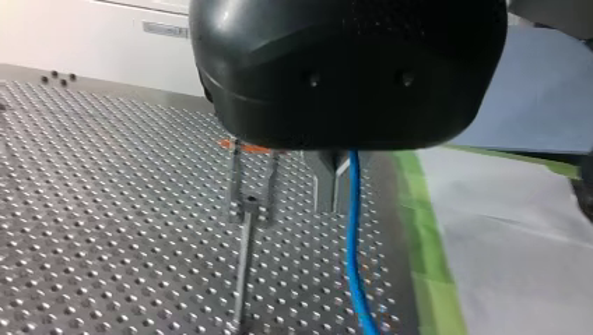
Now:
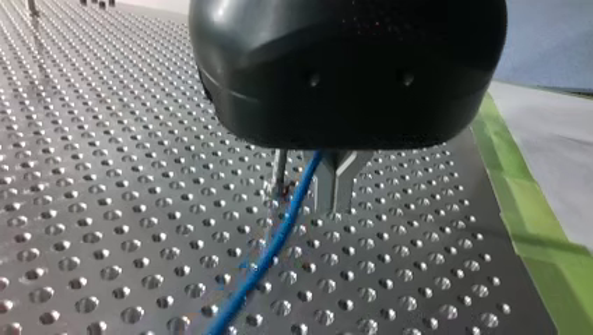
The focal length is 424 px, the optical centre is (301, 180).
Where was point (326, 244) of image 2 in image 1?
out of view
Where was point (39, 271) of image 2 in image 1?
out of view
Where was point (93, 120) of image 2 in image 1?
[74, 263]
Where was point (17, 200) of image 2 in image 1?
out of view
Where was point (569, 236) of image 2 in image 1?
out of view
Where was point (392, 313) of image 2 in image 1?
out of view
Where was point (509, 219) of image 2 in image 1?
[426, 333]
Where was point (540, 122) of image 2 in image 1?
[464, 200]
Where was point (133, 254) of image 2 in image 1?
out of view
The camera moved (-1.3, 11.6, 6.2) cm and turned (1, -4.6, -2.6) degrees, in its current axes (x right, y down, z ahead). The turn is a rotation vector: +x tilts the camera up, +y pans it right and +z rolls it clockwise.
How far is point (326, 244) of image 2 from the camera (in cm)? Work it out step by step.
Same point in image 1: out of view, so can't triangulate
Estimated depth ≈ 23.7 cm
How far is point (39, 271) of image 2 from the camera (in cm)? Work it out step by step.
Same point in image 1: out of view, so can't triangulate
Estimated depth ≈ 19.2 cm
